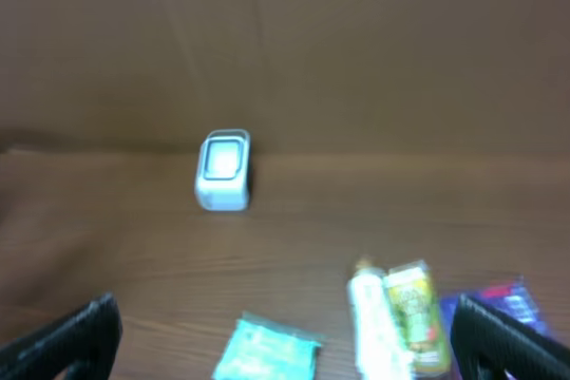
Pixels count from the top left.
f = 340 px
Compute the distance along the gripper's forward axis from the finger tips to the teal packet. Reply in plain English.
Answer: The remaining forward travel before the fingers are even with the teal packet is 10.0 inches.
In the image seen by the wrist camera, must the arm shift upward or downward to aim at the teal packet? Reply in plain English.
Answer: In the gripper's camera frame, the direction toward the teal packet is down.
is the teal packet left of the jaws
Return a boolean.
Answer: True
